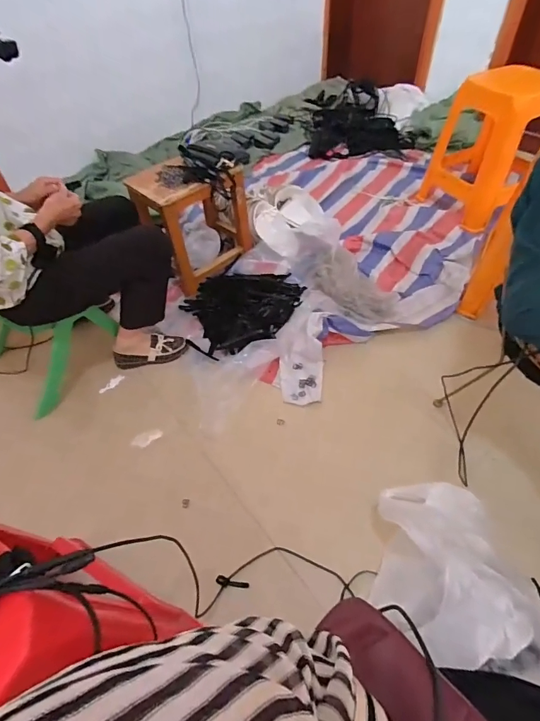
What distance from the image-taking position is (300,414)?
1048 millimetres

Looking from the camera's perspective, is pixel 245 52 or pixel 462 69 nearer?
pixel 462 69

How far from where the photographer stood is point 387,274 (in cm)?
134.8

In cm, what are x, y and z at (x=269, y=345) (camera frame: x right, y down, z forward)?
(-0.3, -4.3, 111.9)

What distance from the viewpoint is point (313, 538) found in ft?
3.142

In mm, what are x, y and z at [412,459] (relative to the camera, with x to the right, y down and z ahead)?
(364, 252, 977)

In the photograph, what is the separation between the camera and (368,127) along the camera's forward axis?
2.089 m

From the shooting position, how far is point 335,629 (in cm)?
38.9

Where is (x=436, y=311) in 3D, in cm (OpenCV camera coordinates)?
(54.9, -16.1, 126.1)

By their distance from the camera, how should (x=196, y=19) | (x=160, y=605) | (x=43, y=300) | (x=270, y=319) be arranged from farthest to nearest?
(x=196, y=19), (x=270, y=319), (x=43, y=300), (x=160, y=605)

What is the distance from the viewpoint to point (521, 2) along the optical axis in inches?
64.82

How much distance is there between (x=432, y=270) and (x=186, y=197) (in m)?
0.891

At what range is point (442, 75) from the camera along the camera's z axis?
1921 mm

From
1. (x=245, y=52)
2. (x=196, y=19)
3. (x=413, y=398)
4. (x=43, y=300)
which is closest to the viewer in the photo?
(x=43, y=300)

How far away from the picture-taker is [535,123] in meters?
1.303

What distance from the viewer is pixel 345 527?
37.62 inches

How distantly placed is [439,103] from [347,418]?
6.042ft

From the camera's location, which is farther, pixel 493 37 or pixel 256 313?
pixel 493 37

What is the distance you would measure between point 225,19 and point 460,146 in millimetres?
1480

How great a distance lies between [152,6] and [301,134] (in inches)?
37.04

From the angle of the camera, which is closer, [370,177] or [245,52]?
[370,177]

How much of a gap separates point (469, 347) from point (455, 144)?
3.749 feet

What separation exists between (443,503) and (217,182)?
3.505ft
